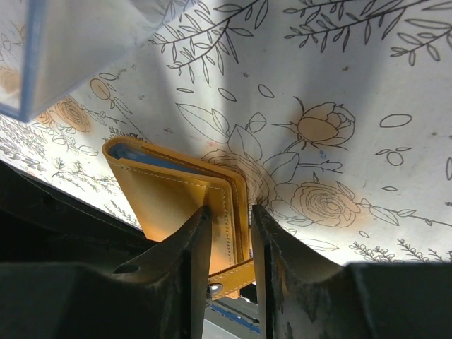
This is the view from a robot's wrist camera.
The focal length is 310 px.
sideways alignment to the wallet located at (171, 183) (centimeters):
left by 3
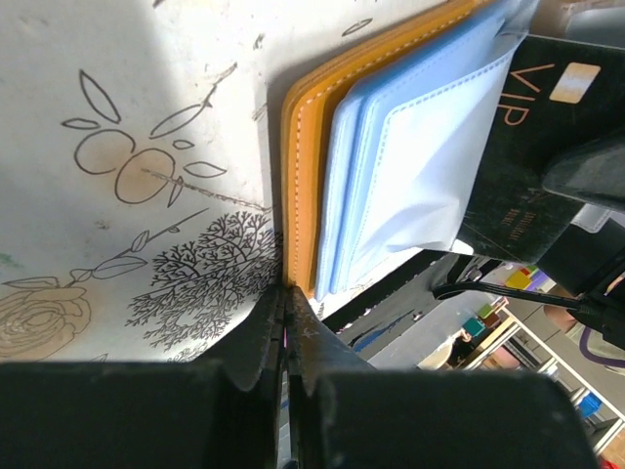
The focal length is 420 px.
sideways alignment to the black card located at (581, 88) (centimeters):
right by 9
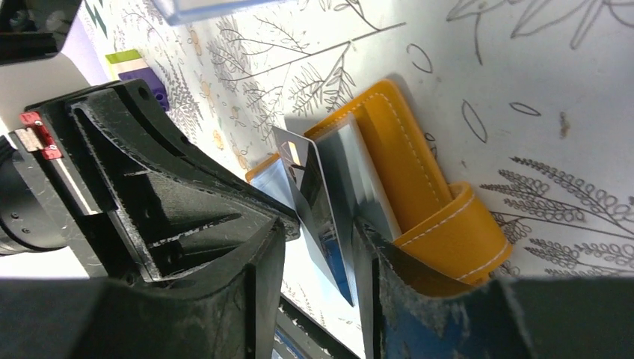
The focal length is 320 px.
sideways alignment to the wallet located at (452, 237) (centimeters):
right by 4
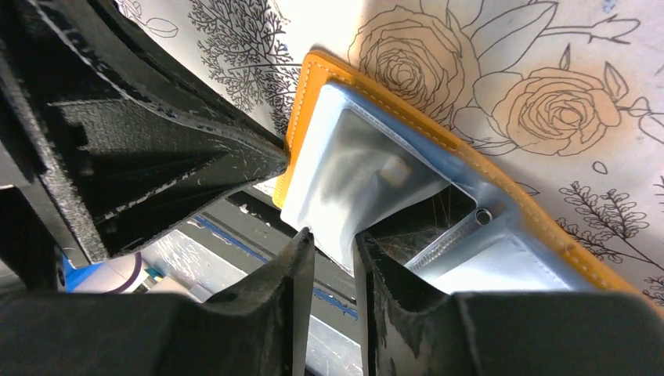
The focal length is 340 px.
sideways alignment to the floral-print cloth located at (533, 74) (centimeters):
right by 5
